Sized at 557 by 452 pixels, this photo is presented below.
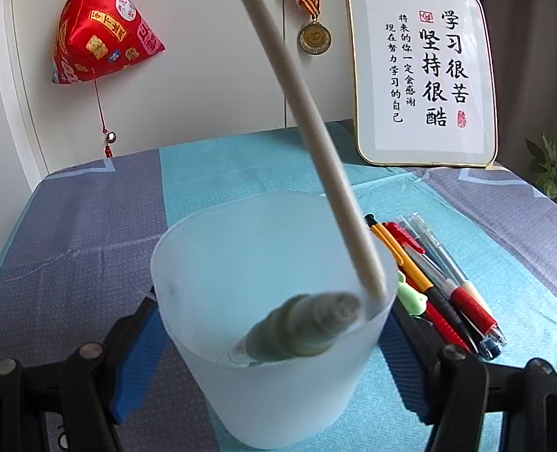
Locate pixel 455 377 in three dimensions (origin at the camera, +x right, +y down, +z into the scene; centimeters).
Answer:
(4.3, 3.8, 6.4)

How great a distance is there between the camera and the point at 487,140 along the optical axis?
0.328 metres

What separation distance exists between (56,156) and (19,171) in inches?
3.55

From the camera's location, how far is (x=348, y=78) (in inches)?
24.43

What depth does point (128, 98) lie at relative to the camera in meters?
0.513

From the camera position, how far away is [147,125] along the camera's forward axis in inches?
21.83

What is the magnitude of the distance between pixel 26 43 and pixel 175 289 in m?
0.609

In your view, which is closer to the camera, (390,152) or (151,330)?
(151,330)

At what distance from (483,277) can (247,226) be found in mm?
186

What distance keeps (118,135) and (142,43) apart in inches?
7.67

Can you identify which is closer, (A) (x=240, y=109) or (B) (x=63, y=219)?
(B) (x=63, y=219)

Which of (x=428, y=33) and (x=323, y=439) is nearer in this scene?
(x=323, y=439)

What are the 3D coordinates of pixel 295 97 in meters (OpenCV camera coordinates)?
(0.005, -0.036, 0.086)

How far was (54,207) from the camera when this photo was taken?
28.1 cm

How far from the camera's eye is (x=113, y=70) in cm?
43.0

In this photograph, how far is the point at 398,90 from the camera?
1.041ft

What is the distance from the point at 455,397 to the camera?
58mm

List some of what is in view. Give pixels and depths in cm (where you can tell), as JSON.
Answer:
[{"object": "striped cloth", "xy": [76, 239], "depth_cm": 24.1}, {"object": "pen", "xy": [312, 124], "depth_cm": 8.5}, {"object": "loose pens", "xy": [438, 281], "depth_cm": 19.1}, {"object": "frosted cup", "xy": [275, 334]}]
